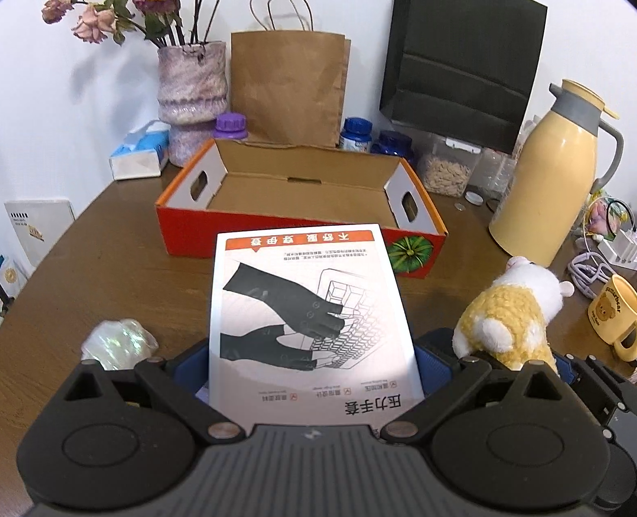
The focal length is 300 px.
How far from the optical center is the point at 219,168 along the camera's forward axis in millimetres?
476

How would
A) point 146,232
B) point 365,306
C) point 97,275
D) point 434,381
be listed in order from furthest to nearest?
point 146,232 → point 97,275 → point 365,306 → point 434,381

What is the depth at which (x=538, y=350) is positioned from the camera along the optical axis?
147mm

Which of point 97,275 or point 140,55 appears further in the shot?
point 140,55

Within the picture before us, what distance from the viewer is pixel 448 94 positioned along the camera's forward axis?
1.397 feet

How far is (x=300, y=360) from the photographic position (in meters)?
0.124

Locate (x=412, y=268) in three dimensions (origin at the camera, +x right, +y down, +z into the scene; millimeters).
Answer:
(112, 12, 350)

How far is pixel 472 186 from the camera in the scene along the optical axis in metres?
0.632

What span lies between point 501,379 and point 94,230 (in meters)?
0.491

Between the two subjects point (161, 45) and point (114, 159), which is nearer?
point (161, 45)

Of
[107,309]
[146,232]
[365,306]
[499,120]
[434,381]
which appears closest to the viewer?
[434,381]

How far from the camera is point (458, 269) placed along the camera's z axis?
1.276 ft

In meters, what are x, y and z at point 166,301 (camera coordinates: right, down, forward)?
(-0.160, 0.044, 0.290)

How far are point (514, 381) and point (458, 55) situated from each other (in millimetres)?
516

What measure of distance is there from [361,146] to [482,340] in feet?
1.529

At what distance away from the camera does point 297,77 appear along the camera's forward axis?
1.489 feet

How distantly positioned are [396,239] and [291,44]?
1.236 feet

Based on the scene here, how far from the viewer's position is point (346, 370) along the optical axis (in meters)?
0.123

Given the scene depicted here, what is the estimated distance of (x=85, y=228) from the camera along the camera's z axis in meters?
0.363

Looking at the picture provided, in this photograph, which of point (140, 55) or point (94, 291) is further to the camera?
point (140, 55)

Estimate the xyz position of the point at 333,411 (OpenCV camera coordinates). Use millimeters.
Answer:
(6, 62, 112)

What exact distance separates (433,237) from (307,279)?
0.218 metres

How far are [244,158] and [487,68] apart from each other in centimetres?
45.5
